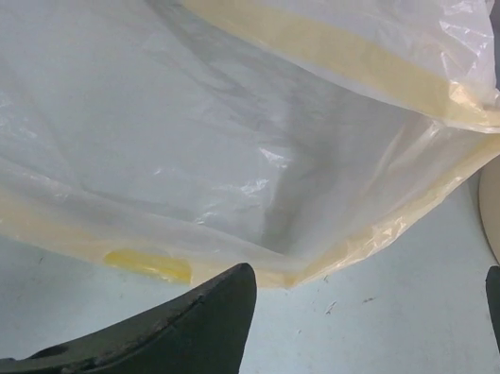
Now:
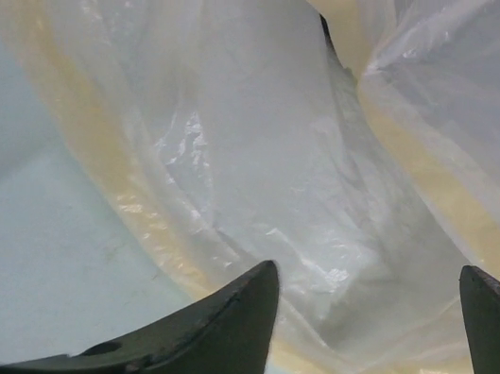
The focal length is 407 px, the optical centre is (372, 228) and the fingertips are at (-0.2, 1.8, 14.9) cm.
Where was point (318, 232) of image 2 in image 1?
[208, 151]
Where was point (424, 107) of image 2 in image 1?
out of view
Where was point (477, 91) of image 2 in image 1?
out of view
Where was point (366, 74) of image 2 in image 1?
out of view
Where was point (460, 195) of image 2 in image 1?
[322, 35]
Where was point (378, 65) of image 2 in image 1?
out of view
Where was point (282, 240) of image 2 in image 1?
[175, 175]
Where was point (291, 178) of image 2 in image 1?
[150, 110]
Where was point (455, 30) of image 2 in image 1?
out of view
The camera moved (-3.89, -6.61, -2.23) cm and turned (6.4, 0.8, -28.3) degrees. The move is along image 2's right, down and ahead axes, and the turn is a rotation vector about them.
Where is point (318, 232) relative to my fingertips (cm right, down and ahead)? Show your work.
Match in image 1: (208, 151)
Lens distortion: small
Without the rotation = (208, 151) rotated by (-6.4, -0.8, 28.3) degrees = (250, 127)
Disparity in y = 127 - 232 = -105 px
Pixels from centre = 127 - 228 = -101 px
Depth = (focal length * move down - pixels from centre * move ahead) / disparity = (407 * (-6.61) - (-101) * (-2.23)) / (-105) = (-2690.27 - 225.23) / (-105) = -2915.5 / (-105) = 27.8 cm
Right of the camera = (x - centre x) * depth / focal length = (318 - 372) * 27.8 / 407 = -3.7 cm
Down from the camera = (y - centre y) * depth / focal length = (232 - 228) * 27.8 / 407 = 0.3 cm
Offset = (right, down, depth) - fingertips = (-3.7, 0.3, 27.8) - (-0.2, 1.8, 14.9) = (-3.5, -1.5, 12.9) cm
If I closed now, would that point be between the fingertips? no
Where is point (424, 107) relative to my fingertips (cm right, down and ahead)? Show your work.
Match in image 1: out of view, so can't triangulate
Depth by eye ~ 23.7 cm
Right of the camera = (x - centre x) * depth / focal length = (424 - 372) * 23.7 / 407 = 3.0 cm
Down from the camera = (y - centre y) * depth / focal length = (107 - 228) * 23.7 / 407 = -7.0 cm
Offset = (right, down, depth) - fingertips = (3.0, -7.0, 23.7) - (-0.2, 1.8, 14.9) = (3.2, -8.8, 8.8) cm
If I closed now, would that point be between the fingertips? no
